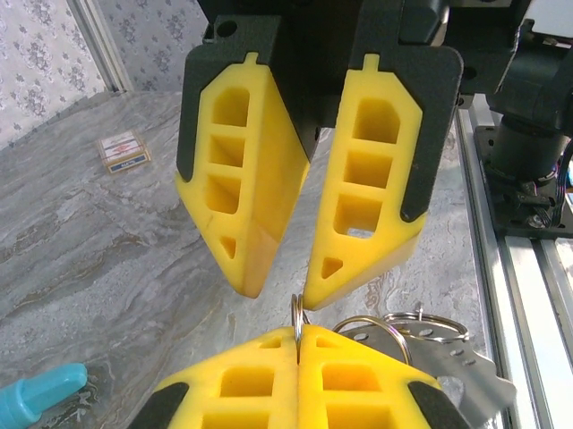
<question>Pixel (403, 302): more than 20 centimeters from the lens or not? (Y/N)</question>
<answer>Y</answer>
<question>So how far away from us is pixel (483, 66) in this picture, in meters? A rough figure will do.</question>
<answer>About 0.11 meters</answer>
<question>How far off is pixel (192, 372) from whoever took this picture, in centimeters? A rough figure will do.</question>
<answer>About 7 centimeters</answer>
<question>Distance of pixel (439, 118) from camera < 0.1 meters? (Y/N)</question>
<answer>Y</answer>
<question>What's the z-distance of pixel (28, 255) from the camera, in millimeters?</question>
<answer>About 385 millimeters</answer>
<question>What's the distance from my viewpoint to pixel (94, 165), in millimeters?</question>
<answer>About 516 millimeters</answer>
